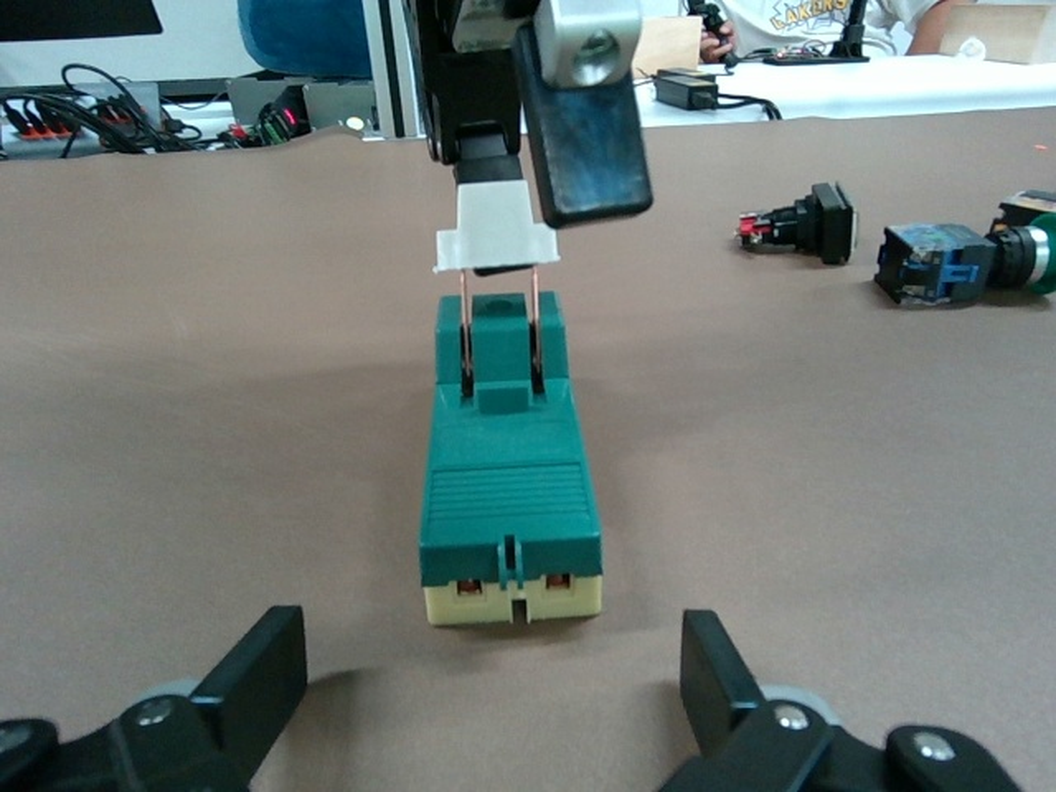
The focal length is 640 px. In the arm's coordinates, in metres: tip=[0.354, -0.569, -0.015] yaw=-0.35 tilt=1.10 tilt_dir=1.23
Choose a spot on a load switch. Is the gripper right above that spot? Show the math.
Load switch: pixel (507, 479)
Where the gripper would land: (493, 644)
Error right in the picture ≈ 0.004 m
Error up in the picture ≈ 0.023 m
Picture right, in the arm's axes = (cos(yaw), sin(yaw)) = (cos(-0.35), sin(-0.35)) = (0.939, -0.343)
Picture up, in the arm's axes = (-sin(yaw), cos(yaw)) = (0.343, 0.939)
Move = error right * picture right + error up * picture up = 0.004 * (0.939, -0.343) + 0.023 * (0.343, 0.939) = (0.012, 0.020) m
Goal = tip + move = (0.354, -0.569) + (0.012, 0.020) = (0.366, -0.549) m
Length of the move = sqrt(0.012^2 + 0.020^2) = 0.023 m
Lined up (within 0.02 m)? 0.023 >= 0.02, so no
